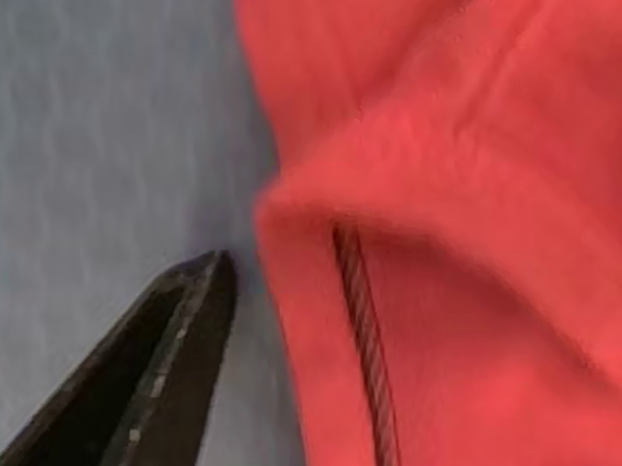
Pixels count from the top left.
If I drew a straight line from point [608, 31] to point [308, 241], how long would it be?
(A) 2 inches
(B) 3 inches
(A) 2 inches
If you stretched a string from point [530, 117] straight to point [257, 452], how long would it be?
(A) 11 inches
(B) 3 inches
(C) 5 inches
(B) 3 inches
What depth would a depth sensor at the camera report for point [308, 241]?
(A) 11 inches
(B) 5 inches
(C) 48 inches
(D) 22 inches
(B) 5 inches
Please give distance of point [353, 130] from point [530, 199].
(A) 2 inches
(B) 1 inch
(B) 1 inch
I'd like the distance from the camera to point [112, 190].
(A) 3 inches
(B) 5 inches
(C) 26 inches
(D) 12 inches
(B) 5 inches
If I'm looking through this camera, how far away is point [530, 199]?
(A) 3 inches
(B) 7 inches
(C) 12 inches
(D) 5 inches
(D) 5 inches
